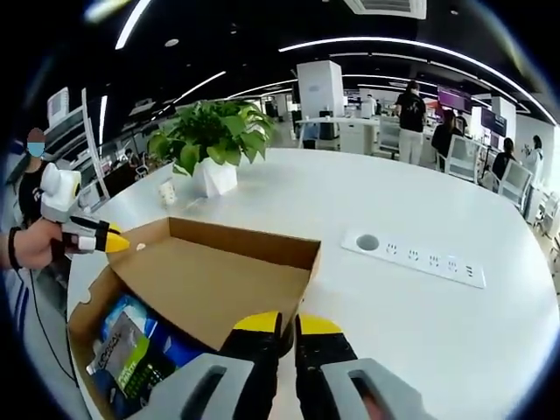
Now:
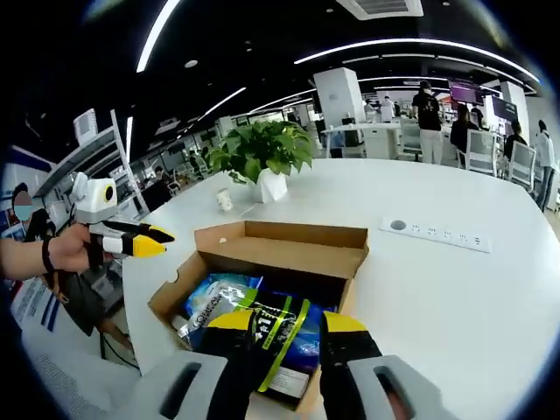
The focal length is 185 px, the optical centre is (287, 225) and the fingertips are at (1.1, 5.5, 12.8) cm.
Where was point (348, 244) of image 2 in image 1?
[293, 262]
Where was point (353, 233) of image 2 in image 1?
[301, 246]
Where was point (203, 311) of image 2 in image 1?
[106, 347]
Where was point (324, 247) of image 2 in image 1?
[261, 262]
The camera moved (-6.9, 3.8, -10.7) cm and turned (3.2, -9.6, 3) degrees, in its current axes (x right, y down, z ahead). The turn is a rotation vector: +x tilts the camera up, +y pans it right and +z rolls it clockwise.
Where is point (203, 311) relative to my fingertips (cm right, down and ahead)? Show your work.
In image 1: (106, 347)
Lens distortion: too large to triangulate
Estimated depth ≈ 23.0 cm
Right of the camera ≈ -12.2 cm
Down from the camera ≈ 12.5 cm
Offset = (right, down, depth) - fingertips = (-12.2, 12.5, 23.0) - (1.1, 5.5, 12.8) = (-13.3, 7.0, 10.2) cm
Would the fingertips close on that exact spot? no
